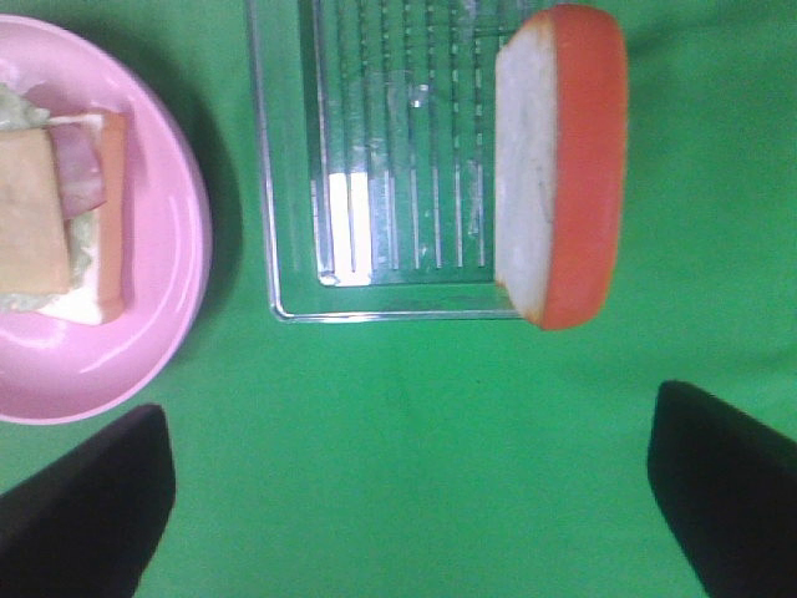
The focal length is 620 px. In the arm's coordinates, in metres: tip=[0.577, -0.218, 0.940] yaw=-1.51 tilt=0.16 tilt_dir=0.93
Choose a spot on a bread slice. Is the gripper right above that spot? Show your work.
Bread slice: pixel (561, 69)
Spot straight below the gripper: (438, 239)
Error right in the image ≈ 0.035 m
Error up in the image ≈ 0.072 m
Image right, in the arm's axes = (cos(yaw), sin(yaw)) = (cos(-1.51), sin(-1.51)) = (0.061, -0.998)
Image up, in the arm's axes = (-sin(yaw), cos(yaw)) = (0.998, 0.061)
Move = error right * image right + error up * image up = 0.035 * (0.061, -0.998) + 0.072 * (0.998, 0.061) = (0.074, -0.031) m
New position = tip + move = (0.577, -0.218) + (0.074, -0.031) = (0.651, -0.249) m
Length of the move = sqrt(0.074^2 + (-0.031)^2) = 0.080 m
Lined up (within 0.02 m)? 0.080 >= 0.02, so no
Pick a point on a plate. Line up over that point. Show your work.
Plate: pixel (65, 373)
Spot straight below the gripper: (438, 239)
Error right in the image ≈ -0.208 m
Error up in the image ≈ -0.086 m
Image right, in the arm's axes = (cos(yaw), sin(yaw)) = (cos(-1.51), sin(-1.51)) = (0.061, -0.998)
Image up, in the arm's axes = (-sin(yaw), cos(yaw)) = (0.998, 0.061)
Move = error right * image right + error up * image up = -0.208 * (0.061, -0.998) + (-0.086) * (0.998, 0.061) = (-0.099, 0.202) m
New position = tip + move = (0.577, -0.218) + (-0.099, 0.202) = (0.478, -0.016) m
Length of the move = sqrt((-0.099)^2 + 0.202^2) = 0.225 m
Lined up before moving (within 0.02 m)? 0.225 >= 0.02, so no
